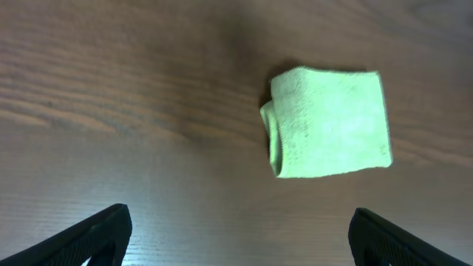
What's the remaining forward stroke to the cloth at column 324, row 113, in cm? Round it. Leave out the unit. 18
Which side would I find the cloth on relative to my fingers, left or right? right
